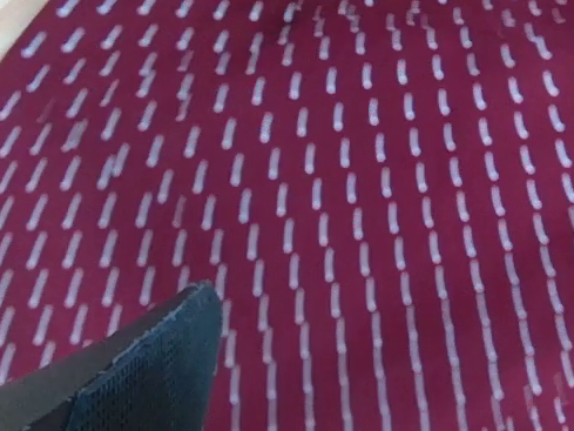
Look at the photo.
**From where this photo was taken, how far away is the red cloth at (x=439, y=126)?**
Approx. 29.7 centimeters

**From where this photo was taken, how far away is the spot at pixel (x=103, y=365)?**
Approx. 10.4 centimeters

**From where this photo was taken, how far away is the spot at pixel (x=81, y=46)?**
Approx. 29.3 centimeters

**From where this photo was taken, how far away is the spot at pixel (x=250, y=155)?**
Approx. 29.8 centimeters

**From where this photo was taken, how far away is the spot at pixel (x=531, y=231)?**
Approx. 30.1 centimeters

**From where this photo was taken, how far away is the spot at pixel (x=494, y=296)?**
Approx. 30.3 centimeters

